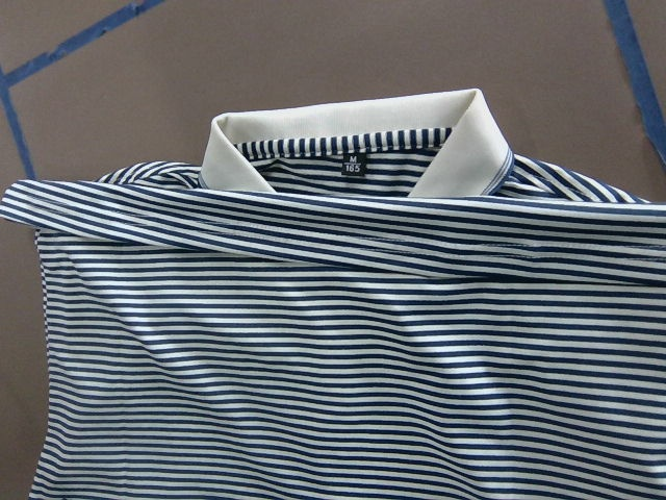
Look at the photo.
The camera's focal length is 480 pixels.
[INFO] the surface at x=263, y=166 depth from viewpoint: 29.3cm.
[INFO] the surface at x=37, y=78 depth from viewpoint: 34.8cm.
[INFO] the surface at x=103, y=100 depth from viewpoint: 33.5cm.
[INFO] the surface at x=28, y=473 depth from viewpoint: 39.1cm.
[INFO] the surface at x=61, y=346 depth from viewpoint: 34.1cm.
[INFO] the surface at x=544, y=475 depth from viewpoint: 26.4cm.
